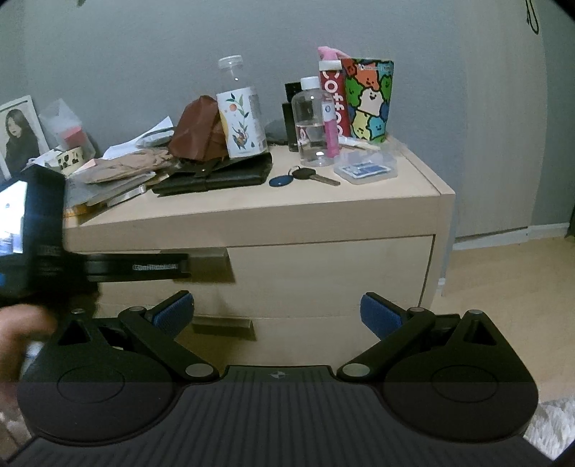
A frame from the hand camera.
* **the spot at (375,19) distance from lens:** 44 cm
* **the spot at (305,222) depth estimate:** 27 cm
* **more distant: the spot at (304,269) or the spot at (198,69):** the spot at (198,69)
